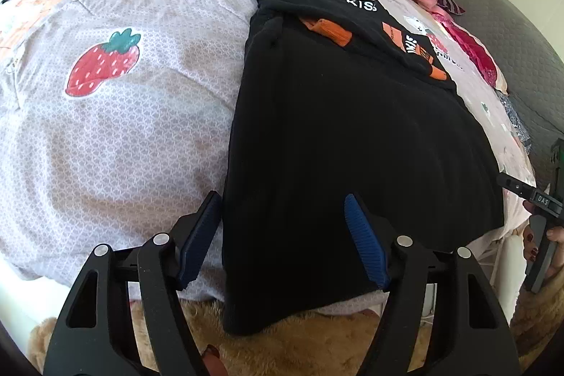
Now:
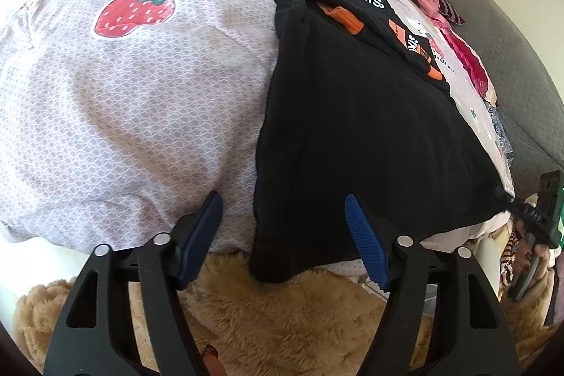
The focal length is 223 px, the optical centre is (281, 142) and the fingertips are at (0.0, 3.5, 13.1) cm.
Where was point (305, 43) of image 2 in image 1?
[275, 71]
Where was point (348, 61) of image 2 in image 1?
[329, 83]
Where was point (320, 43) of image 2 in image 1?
[294, 68]
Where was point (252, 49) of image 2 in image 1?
[214, 90]
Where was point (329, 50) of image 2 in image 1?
[305, 74]
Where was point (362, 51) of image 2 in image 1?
[350, 65]
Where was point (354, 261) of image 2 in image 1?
[349, 301]
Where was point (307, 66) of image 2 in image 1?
[275, 100]
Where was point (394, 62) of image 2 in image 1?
[389, 70]
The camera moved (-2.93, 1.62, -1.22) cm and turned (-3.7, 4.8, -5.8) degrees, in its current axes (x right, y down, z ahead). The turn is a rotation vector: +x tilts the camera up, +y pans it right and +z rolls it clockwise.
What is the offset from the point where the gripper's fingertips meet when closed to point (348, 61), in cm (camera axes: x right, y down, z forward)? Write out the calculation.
Same point in image 1: (329, 83)
Lens distortion: too large to triangulate
Estimated depth ≈ 17.7 cm
Right of the camera ≈ 5.7 cm
Down from the camera ≈ -6.9 cm
From the fingertips = (right, down, depth) - fingertips = (5.7, -6.9, 17.7) - (0.0, 3.5, 13.1) = (5.7, -10.4, 4.6) cm
Between the fingers? no
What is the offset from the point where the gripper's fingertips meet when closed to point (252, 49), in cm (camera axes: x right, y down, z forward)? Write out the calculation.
Same point in image 1: (214, 90)
Lens distortion: small
Without the rotation = (214, 90) rotated by (3.7, -4.8, 5.8) degrees = (198, 65)
Shift in x = 198 - 252 = -54 px
Pixels from centre = 198 - 281 = -83 px
Depth = (focal length * move right - pixels from centre * move ahead) / shift = (223 * (-2.93) - (-83) * (-1.22)) / (-54) = (-653.39 - 101.26) / (-54) = -754.65 / (-54) = 14.0 cm
Right of the camera ≈ -2.0 cm
Down from the camera ≈ -6.2 cm
From the fingertips = (right, down, depth) - fingertips = (-2.0, -6.2, 14.0) - (0.0, 3.5, 13.1) = (-2.0, -9.7, 0.9) cm
Between the fingers? no
